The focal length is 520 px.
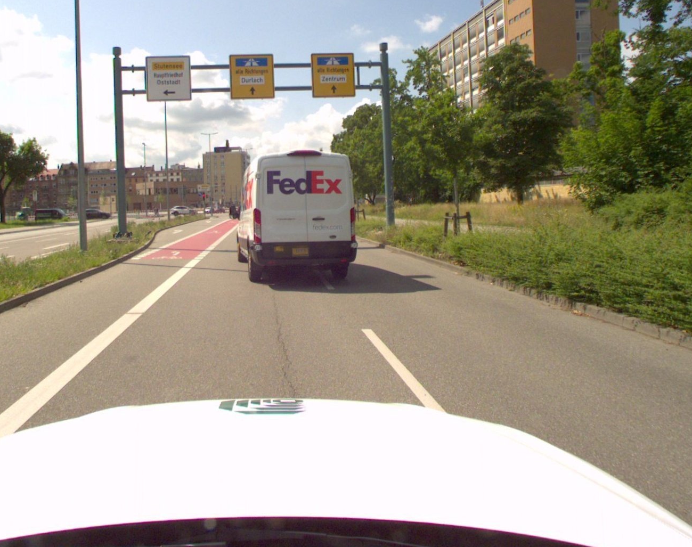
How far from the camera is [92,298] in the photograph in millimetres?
8179

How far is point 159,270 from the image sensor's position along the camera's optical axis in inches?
465

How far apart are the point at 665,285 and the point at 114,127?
59.1ft

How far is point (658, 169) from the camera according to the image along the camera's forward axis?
20796 mm

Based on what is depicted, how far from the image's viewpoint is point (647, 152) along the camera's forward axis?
21.3 m

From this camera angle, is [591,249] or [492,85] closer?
[591,249]

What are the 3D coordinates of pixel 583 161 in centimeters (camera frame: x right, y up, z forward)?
(936, 460, 2265)

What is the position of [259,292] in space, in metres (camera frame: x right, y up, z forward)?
(-1.58, -0.33, 9.09)

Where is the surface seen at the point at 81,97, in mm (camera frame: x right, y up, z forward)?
(-7655, 4937, 13351)

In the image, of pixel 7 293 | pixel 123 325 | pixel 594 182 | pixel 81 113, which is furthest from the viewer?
pixel 594 182

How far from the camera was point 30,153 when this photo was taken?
5065 centimetres

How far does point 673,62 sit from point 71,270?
2954 cm

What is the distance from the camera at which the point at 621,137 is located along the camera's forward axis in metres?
21.8

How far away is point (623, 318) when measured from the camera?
6980 mm

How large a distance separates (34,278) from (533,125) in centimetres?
3391

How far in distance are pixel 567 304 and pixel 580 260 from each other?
65cm

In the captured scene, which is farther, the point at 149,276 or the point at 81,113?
the point at 81,113

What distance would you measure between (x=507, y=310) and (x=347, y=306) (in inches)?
86.5

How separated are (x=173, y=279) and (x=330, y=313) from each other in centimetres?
462

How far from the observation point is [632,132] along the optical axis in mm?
21327

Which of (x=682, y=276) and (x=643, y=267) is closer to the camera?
(x=682, y=276)

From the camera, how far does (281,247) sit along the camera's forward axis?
30.6 feet

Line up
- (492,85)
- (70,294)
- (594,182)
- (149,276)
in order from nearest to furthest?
(70,294) < (149,276) < (594,182) < (492,85)
